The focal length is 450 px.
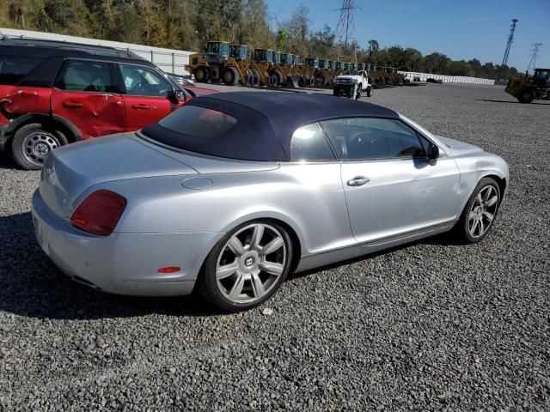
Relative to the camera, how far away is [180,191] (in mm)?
2643

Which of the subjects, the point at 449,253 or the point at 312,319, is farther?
the point at 449,253

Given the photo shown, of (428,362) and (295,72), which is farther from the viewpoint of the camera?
(295,72)

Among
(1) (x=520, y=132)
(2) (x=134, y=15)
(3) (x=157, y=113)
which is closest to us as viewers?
(3) (x=157, y=113)

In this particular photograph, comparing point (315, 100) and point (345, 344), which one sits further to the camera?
point (315, 100)

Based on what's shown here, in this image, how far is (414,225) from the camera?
12.8ft

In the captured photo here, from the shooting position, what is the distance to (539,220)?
5629 mm

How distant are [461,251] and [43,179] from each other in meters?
3.73

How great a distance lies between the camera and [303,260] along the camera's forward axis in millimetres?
3248

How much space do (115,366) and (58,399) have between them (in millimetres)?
332

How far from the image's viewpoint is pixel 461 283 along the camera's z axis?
3762 millimetres

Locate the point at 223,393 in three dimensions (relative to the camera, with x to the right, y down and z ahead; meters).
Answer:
(-0.27, 0.96, 2.31)

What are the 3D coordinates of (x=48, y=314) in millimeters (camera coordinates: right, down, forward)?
(-1437, 690, 2861)

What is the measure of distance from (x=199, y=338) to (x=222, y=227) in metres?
0.70

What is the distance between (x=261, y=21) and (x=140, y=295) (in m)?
73.8

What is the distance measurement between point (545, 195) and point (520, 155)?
3712 mm

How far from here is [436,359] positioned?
8.95ft

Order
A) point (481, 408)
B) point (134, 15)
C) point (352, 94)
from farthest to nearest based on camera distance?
point (134, 15) → point (352, 94) → point (481, 408)

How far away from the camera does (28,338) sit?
2.62m

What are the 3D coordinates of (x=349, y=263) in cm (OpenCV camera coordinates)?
(65, 51, 394)

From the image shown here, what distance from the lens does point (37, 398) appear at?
2.18 m

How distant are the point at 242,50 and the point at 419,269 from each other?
1089 inches

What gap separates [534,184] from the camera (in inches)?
297
